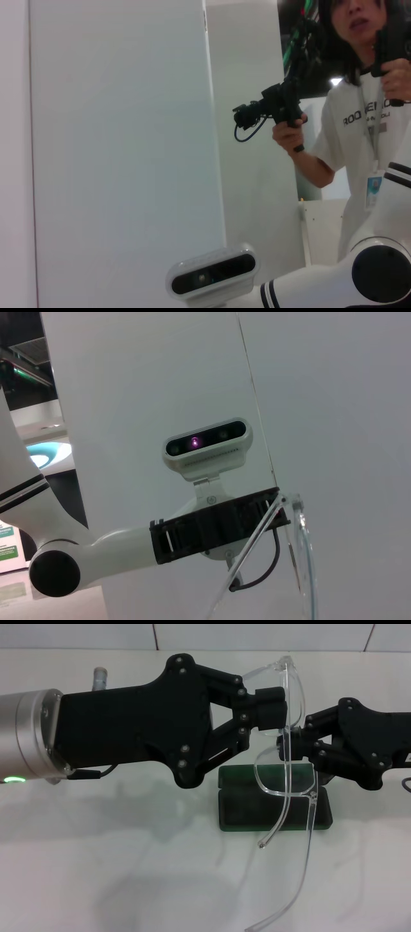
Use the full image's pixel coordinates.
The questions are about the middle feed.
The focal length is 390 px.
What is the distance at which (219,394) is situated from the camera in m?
0.782

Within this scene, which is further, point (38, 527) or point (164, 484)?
point (164, 484)

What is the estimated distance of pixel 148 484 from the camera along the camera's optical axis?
2.598 feet

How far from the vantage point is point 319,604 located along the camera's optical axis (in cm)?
76.0

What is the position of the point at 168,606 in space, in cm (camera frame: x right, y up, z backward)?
(-8.1, -27.5, -77.0)

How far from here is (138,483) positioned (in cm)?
79.4

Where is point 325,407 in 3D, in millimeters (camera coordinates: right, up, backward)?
(225, 116, -762)

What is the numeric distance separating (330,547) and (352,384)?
1.045 ft

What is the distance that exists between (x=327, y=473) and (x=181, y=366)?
0.360 metres

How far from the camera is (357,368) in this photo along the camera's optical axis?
755 mm

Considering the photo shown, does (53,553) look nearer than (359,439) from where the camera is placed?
Yes

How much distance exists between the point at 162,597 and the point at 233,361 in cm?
48.9

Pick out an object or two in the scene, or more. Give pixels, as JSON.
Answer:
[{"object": "clear glasses", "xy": [303, 551]}]

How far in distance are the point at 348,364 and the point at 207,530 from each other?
1.760ft

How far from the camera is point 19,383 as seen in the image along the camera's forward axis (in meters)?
3.422

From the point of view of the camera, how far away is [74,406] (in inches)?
32.02

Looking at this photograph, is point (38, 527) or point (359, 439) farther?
point (359, 439)

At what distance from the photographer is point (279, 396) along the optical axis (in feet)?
2.529
